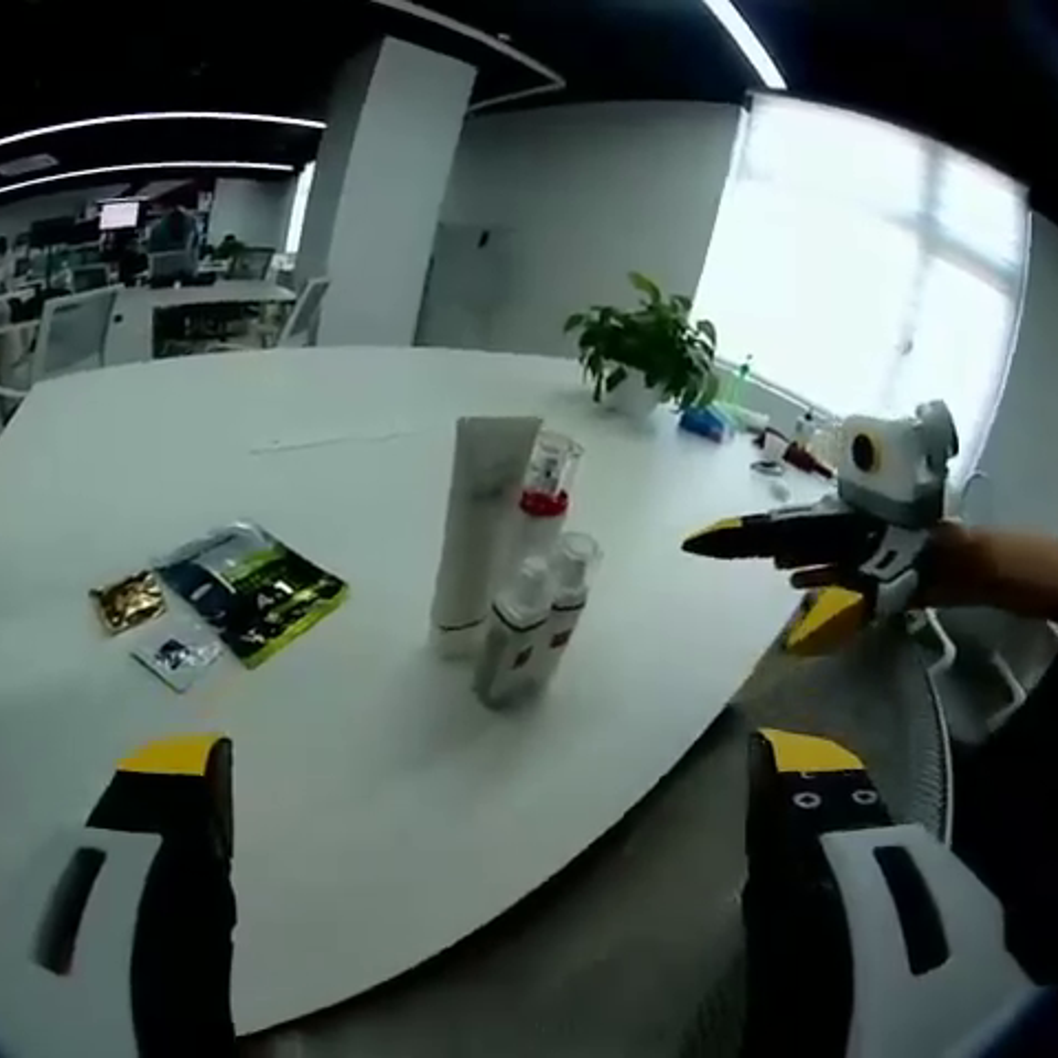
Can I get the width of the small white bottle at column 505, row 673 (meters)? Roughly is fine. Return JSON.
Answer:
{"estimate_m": 0.03}
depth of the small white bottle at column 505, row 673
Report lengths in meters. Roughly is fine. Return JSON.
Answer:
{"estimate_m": 0.29}
